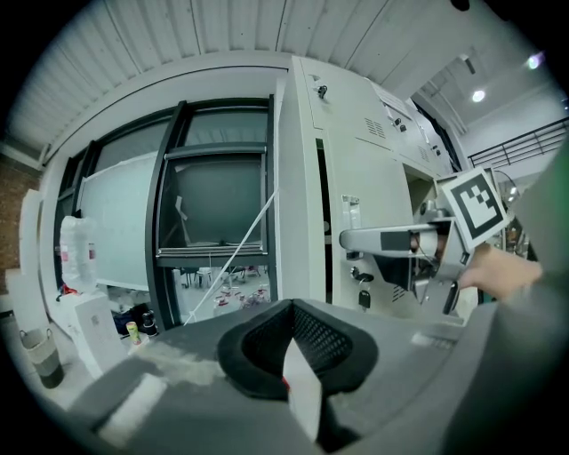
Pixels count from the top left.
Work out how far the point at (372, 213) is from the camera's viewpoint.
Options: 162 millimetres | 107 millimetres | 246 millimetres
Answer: 246 millimetres
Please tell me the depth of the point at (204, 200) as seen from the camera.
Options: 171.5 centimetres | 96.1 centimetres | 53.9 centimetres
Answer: 96.1 centimetres
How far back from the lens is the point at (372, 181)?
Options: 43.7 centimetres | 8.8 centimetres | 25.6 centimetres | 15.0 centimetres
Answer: 25.6 centimetres
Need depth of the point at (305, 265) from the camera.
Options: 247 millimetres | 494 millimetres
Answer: 247 millimetres
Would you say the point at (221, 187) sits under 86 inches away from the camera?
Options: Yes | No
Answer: Yes
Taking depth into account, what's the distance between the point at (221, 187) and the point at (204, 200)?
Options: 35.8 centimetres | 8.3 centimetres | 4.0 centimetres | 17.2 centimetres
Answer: 17.2 centimetres
